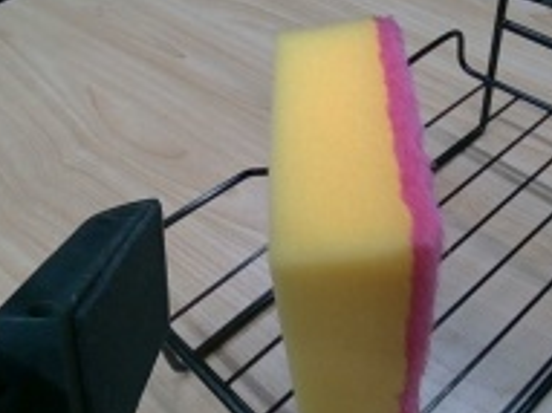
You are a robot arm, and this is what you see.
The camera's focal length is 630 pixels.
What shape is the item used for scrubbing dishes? It is a rectangular block.
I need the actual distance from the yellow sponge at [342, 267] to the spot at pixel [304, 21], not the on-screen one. 0.342 metres
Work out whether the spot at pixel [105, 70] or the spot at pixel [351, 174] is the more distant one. the spot at pixel [105, 70]
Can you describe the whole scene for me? A two-tone sponge stands upright in front of a black wire rack on a surface with a light wood grain. A dark gripper finger reaches in from the lower left.
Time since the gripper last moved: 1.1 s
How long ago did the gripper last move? The gripper last moved 1.1 s ago.
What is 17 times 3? 17 times 3 is 51.
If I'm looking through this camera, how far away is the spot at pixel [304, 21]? 0.418 metres
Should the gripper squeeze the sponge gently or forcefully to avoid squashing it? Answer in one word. Gently
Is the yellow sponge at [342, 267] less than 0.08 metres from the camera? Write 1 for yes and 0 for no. 0
